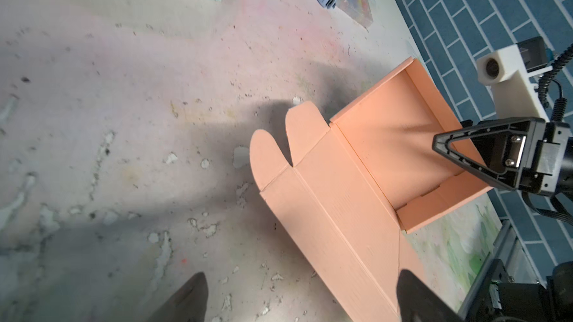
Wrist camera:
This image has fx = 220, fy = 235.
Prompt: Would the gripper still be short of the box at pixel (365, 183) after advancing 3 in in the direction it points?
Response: Yes

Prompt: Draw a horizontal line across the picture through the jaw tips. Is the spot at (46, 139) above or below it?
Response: Above.

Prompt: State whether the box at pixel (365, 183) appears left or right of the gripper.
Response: Right.

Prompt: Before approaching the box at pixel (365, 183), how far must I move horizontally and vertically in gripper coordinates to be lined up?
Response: 3.2 in right, then 2.3 in down.

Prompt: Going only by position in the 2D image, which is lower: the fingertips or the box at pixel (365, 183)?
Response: The fingertips.

